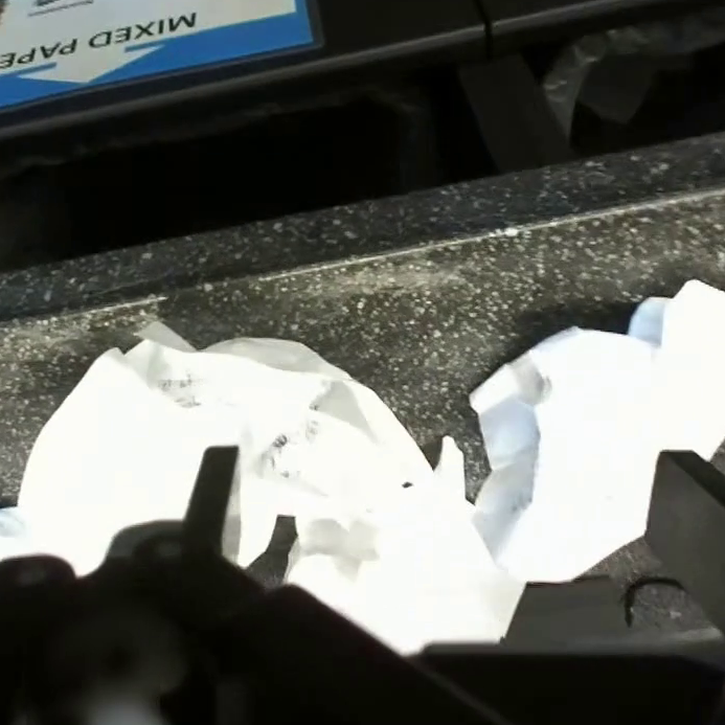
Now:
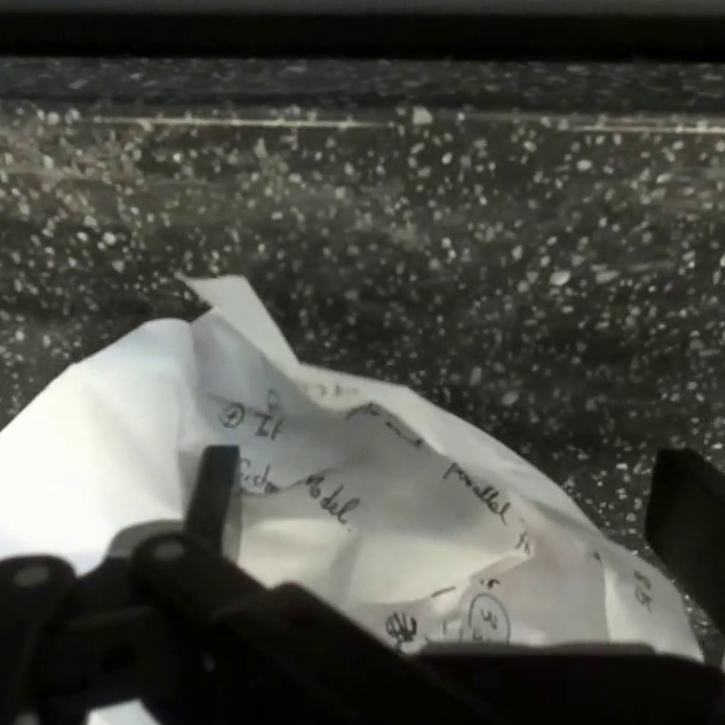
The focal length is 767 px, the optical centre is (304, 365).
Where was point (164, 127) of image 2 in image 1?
[96, 314]
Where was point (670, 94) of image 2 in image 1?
[314, 245]
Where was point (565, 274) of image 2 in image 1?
[295, 325]
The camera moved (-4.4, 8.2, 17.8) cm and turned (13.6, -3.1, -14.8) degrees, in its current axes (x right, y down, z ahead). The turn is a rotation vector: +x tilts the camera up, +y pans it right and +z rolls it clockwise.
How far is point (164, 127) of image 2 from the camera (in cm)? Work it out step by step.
Match in image 1: (96, 314)
Lens distortion: small
With the camera's turn undone = (96, 314) rotated by (-13.6, 3.1, 14.8) degrees = (135, 449)
Disparity in y = 449 − 127 = 322 px
Pixels from centre = 449 − 365 = 84 px
Depth = (focal length × move down − pixels from centre × move ahead) ÷ disparity = (767 × 8.2 − 84 × 17.8) ÷ 322 = (6289.4 − 1495.2) ÷ 322 = 4794.2 ÷ 322 = 14.9 cm
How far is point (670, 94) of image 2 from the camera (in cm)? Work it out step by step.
Match in image 1: (314, 245)
Lens distortion: small
With the camera's turn undone = (314, 245) rotated by (-13.6, 3.1, 14.8) degrees = (362, 438)
Disparity in y = 438 − 94 = 344 px
Pixels from centre = 438 − 365 = 73 px
Depth = (focal length × move down − pixels from centre × move ahead) ÷ disparity = (767 × 8.2 − 73 × 17.8) ÷ 344 = (6289.4 − 1299.4) ÷ 344 = 4990 ÷ 344 = 14.5 cm
